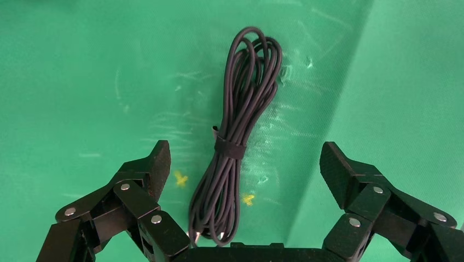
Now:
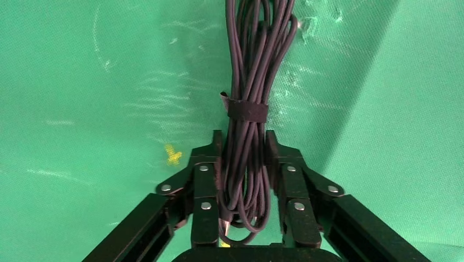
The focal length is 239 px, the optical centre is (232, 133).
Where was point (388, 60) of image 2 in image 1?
[353, 96]
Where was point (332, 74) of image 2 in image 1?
[307, 109]
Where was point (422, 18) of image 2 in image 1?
[377, 62]
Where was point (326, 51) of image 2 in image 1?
[300, 91]
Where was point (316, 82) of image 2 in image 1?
[294, 116]
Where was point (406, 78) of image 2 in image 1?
[369, 110]
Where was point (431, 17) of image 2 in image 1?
[384, 61]
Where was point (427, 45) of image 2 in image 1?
[383, 82]
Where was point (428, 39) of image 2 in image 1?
[383, 78]
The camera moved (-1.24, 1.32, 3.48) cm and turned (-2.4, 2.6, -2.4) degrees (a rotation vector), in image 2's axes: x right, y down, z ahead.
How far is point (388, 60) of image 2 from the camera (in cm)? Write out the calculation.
In image 1: (353, 96)
Lens distortion: small
Without the rotation = (353, 96) rotated by (2.4, -2.6, 2.4) degrees = (342, 91)
Parallax in x = 342 − 388 = -46 px
Pixels from centre = 342 − 232 = 110 px
Depth = (focal length × move right − pixels from centre × move ahead) / parallax = (239 × (-1.24) − 110 × 3.48) / (-46) = (-296.36 − 382.8) / (-46) = -679.16 / (-46) = 14.8 cm
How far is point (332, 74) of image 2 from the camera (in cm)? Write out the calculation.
In image 1: (307, 109)
Lens distortion: small
Without the rotation = (307, 109) rotated by (2.4, -2.6, 2.4) degrees = (297, 102)
Parallax in x = 297 − 332 = -35 px
Pixels from centre = 297 − 232 = 65 px
Depth = (focal length × move right − pixels from centre × move ahead) / parallax = (239 × (-1.24) − 65 × 3.48) / (-35) = (-296.36 − 226.2) / (-35) = -522.56 / (-35) = 14.9 cm
